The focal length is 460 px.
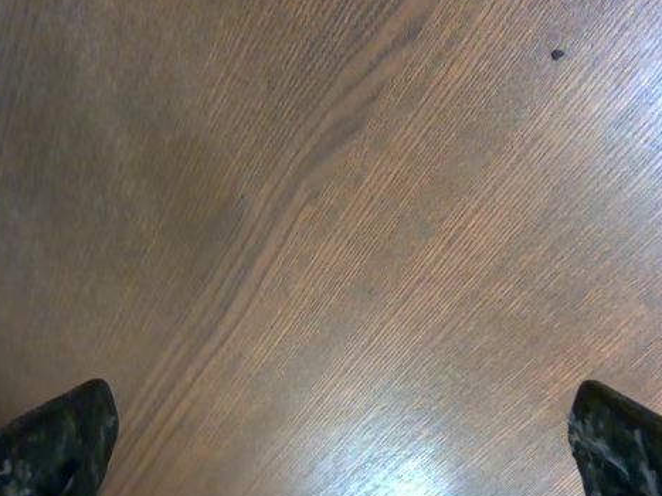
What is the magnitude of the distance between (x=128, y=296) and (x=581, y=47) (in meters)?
0.283

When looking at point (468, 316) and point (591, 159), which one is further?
point (468, 316)

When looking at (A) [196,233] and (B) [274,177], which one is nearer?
(B) [274,177]

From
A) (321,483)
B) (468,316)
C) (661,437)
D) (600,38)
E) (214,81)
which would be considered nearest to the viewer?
(661,437)

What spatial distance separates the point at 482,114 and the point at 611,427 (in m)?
0.167

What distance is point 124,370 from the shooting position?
1.040 ft

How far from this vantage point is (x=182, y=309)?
28.9cm

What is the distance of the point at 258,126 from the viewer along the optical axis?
23.8 cm

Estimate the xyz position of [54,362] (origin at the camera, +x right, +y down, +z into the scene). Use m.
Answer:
(-0.195, 0.080, 0.326)

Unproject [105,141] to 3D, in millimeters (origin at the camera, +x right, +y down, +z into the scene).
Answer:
(-125, -60, 257)

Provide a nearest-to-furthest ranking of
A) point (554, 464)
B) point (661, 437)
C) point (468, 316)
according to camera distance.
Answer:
point (661, 437) → point (468, 316) → point (554, 464)

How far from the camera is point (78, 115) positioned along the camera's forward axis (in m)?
0.255

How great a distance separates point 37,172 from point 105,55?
0.278 ft

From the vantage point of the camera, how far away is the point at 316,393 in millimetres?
294

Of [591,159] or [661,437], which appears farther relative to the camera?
[591,159]

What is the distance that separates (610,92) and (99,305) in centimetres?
31.1

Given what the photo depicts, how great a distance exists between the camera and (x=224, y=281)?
10.86 inches

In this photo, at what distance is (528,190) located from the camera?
0.739ft

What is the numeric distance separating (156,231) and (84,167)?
0.177 feet

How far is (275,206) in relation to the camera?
0.252 meters

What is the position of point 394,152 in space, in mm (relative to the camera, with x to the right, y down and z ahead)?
(32, -48, 230)

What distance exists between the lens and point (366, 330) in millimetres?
271

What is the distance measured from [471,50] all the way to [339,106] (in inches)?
2.60
